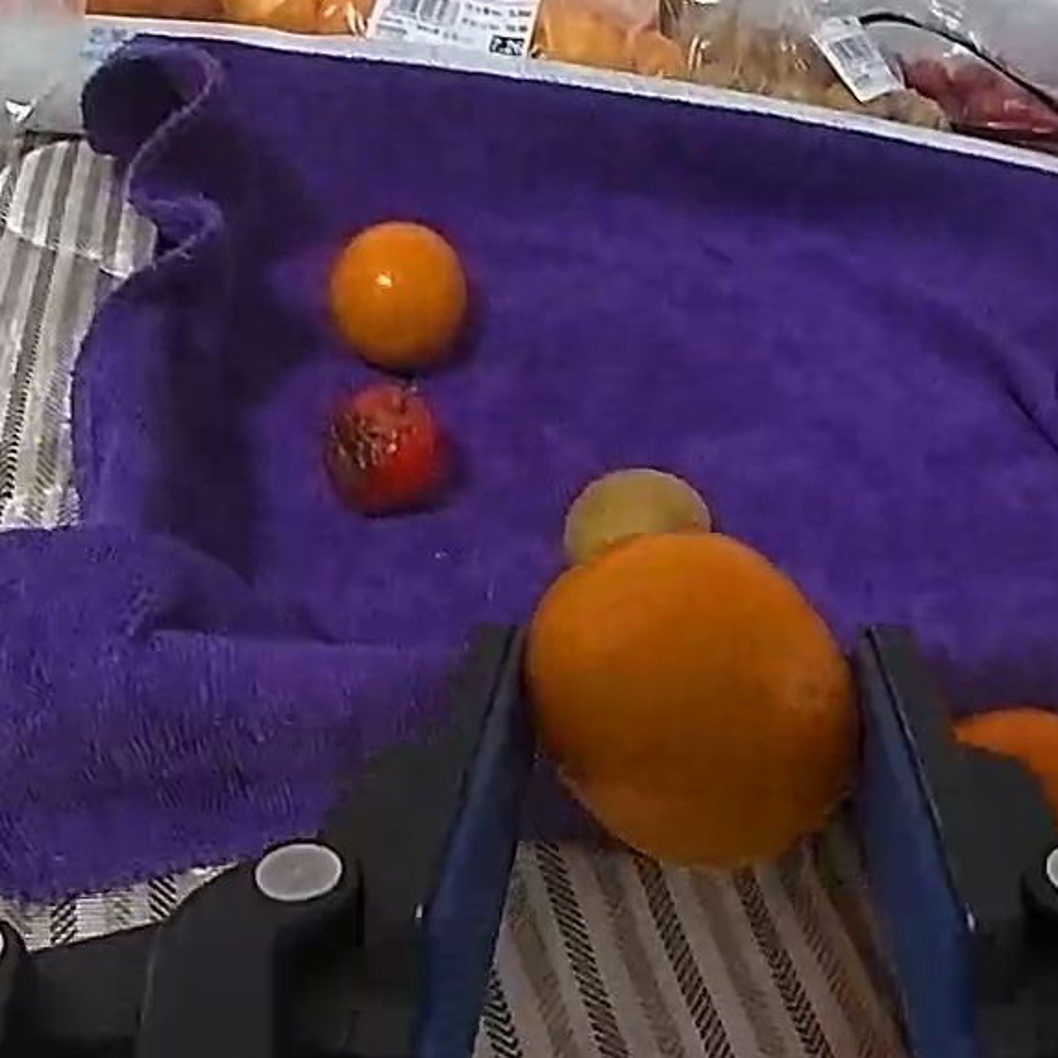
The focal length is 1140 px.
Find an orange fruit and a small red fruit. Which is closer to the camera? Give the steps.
Orange fruit: pixel (690, 698), depth ≈ 10.8 cm
Small red fruit: pixel (383, 439), depth ≈ 20.8 cm
Depths: 10.8 < 20.8
Answer: orange fruit
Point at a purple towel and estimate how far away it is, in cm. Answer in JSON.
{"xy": [846, 330], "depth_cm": 32.2}
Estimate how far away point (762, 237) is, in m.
0.350
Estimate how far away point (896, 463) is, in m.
0.279
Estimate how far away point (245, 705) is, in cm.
13.9
